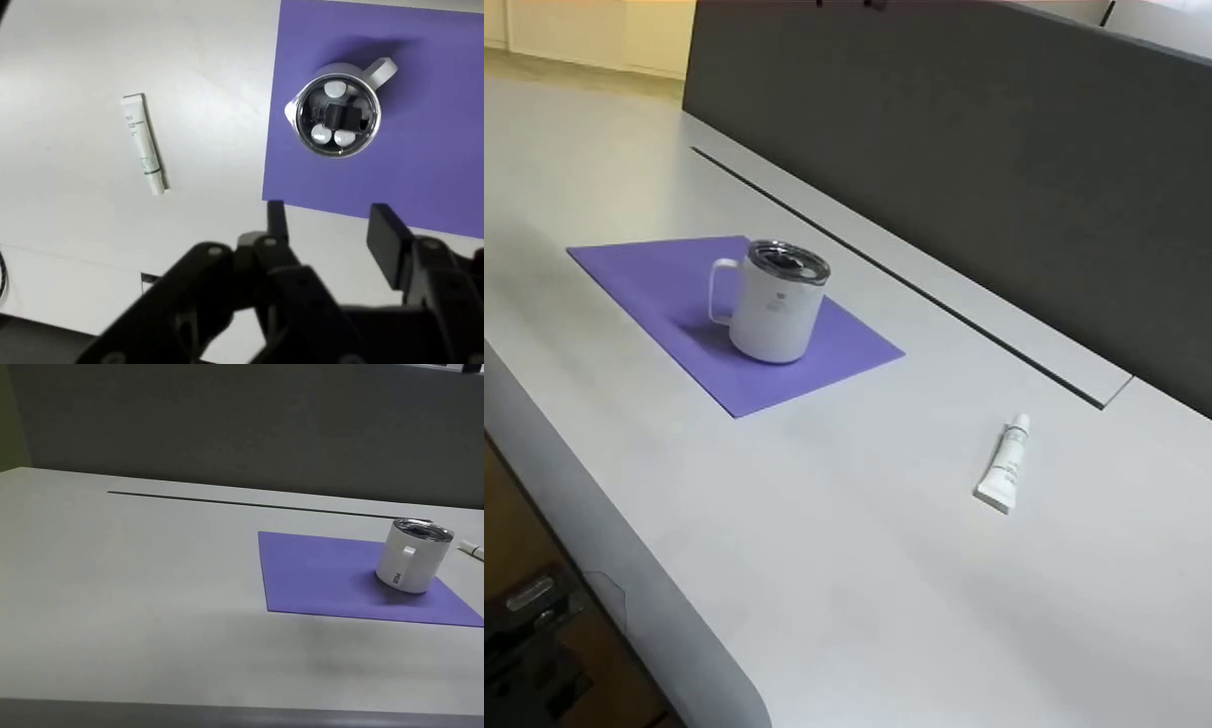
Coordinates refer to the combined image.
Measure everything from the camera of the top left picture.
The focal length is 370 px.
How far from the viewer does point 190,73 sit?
0.49 m

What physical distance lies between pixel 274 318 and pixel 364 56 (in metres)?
0.39

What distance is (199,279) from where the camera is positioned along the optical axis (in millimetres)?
104

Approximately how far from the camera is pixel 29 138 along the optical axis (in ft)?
1.96

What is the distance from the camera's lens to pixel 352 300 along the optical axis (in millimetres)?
561

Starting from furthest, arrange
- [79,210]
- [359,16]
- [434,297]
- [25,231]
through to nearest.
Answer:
1. [25,231]
2. [79,210]
3. [359,16]
4. [434,297]

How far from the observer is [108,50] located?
0.50 meters

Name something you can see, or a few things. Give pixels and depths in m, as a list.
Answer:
- dark slider [343,118]: 0.364 m
- white tube [142,138]: 0.526 m

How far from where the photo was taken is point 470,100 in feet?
1.34

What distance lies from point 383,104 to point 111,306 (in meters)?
0.59

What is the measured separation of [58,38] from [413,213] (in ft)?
1.74

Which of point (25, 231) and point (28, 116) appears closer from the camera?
point (28, 116)

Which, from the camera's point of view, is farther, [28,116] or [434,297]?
[28,116]

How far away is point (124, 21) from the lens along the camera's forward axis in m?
0.48

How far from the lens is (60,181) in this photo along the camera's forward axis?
0.61 m

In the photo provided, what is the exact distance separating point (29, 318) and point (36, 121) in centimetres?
43.4

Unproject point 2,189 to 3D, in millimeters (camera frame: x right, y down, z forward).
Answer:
(-406, 12, 654)

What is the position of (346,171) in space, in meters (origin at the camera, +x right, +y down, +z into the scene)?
(0.138, -0.014, 0.481)
